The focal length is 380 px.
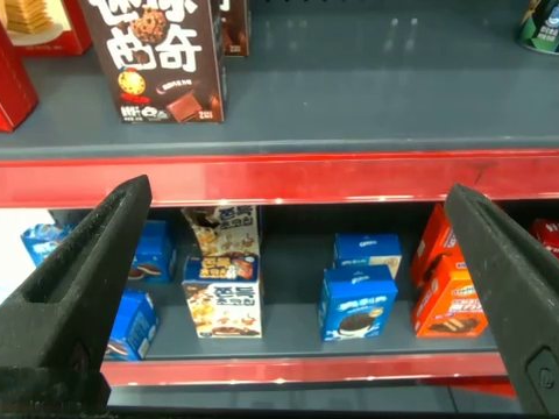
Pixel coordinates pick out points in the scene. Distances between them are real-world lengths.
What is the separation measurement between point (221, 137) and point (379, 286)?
34.6 cm

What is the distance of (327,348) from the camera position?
2.059 feet

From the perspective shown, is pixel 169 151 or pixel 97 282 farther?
pixel 169 151

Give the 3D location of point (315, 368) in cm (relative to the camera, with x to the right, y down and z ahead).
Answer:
(5.4, 25.3, 62.3)

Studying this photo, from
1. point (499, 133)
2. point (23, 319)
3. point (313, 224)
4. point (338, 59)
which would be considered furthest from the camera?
point (313, 224)

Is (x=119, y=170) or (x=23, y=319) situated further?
(x=119, y=170)

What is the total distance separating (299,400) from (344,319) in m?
0.437

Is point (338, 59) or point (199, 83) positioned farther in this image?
point (338, 59)

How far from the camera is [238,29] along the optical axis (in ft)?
1.287

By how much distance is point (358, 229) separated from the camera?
2.594ft

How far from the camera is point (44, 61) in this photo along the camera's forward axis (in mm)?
415

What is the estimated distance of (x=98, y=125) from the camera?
0.325 metres

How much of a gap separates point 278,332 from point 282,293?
0.071 meters

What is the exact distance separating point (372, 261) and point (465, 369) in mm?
256

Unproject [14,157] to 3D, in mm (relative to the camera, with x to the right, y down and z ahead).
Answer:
(-210, -41, 301)

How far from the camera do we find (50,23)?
1.322ft

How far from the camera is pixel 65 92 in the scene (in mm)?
365

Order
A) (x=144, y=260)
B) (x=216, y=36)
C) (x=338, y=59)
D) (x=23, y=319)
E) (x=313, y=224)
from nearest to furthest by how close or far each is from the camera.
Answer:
(x=23, y=319) → (x=216, y=36) → (x=338, y=59) → (x=144, y=260) → (x=313, y=224)

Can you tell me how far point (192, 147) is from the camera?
0.304 m

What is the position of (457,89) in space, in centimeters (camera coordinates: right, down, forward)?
(16.5, -11.3, 37.3)

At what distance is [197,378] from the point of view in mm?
636

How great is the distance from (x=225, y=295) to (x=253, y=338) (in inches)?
5.27

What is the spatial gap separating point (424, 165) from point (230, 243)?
0.436m
